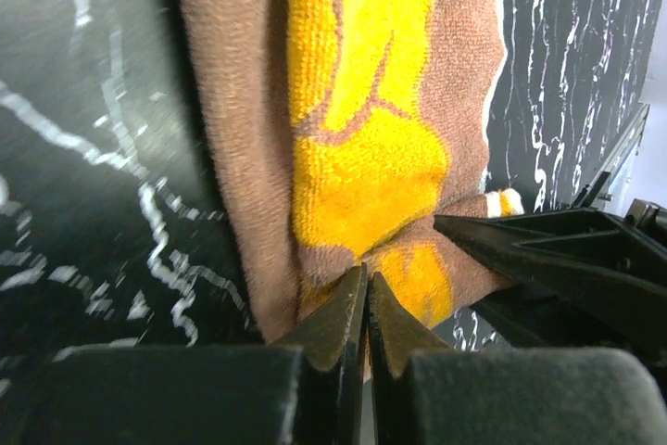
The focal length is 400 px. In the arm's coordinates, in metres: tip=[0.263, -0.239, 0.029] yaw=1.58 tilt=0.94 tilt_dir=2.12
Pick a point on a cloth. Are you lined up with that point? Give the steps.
Cloth: at (346, 83)
Going straight down, the gripper lands at: (333, 261)
Gap right in the image ≈ -0.004 m
Gap up in the image ≈ 0.068 m
Image right, in the arm's axes = (cos(yaw), sin(yaw)) = (cos(1.58), sin(1.58)) = (-0.009, 1.000)
Image up, in the arm's axes = (-sin(yaw), cos(yaw)) = (-1.000, -0.009)
Move = gap right × image right + gap up × image up = -0.004 × (-0.009, 1.000) + 0.068 × (-1.000, -0.009) = (-0.068, -0.005) m
Goal = tip + move = (0.263, -0.239) + (-0.068, -0.005) = (0.195, -0.244) m
Length of the move = √((-0.068)² + (-0.005)²) = 0.068 m
Lined up (within 0.02 m)? 0.068 ≥ 0.02, so no
